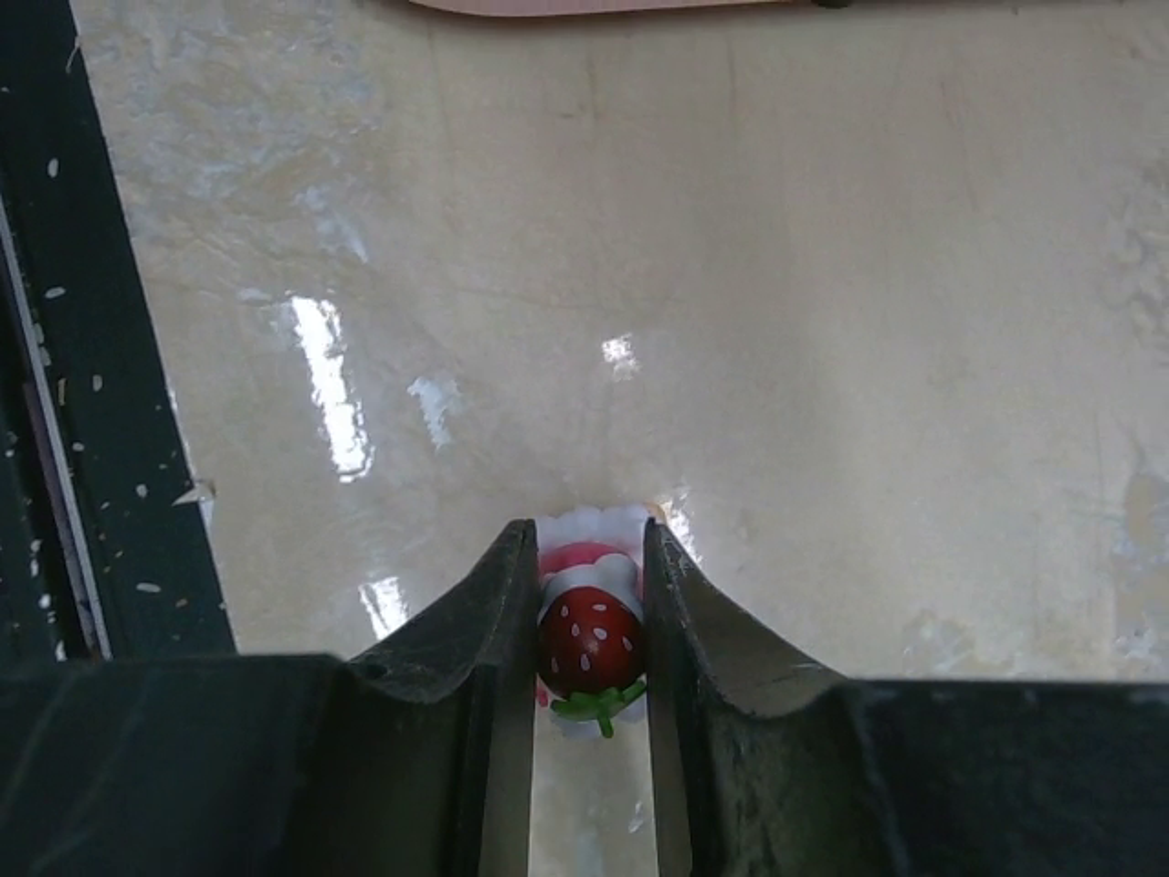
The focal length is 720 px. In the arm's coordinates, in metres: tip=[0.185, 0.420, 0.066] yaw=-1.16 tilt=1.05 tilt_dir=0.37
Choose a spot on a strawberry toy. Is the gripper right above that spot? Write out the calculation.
Strawberry toy: pixel (590, 662)
Spot straight below the gripper: (592, 536)
Gap right in the picture ≈ -0.002 m
Gap up in the picture ≈ -0.023 m
Picture right, in the arm's axes = (cos(yaw), sin(yaw)) = (cos(-1.16), sin(-1.16)) = (0.399, -0.917)
Picture up, in the arm's axes = (-sin(yaw), cos(yaw)) = (0.917, 0.399)
Move = gap right · picture right + gap up · picture up = -0.002 · (0.399, -0.917) + (-0.023) · (0.917, 0.399) = (-0.022, -0.007) m
Goal = tip + move = (0.185, 0.420) + (-0.022, -0.007) = (0.163, 0.413) m
Length of the move = √((-0.022)² + (-0.007)²) = 0.023 m
Lined up (within 0.02 m)? 0.023 ≥ 0.02, so no
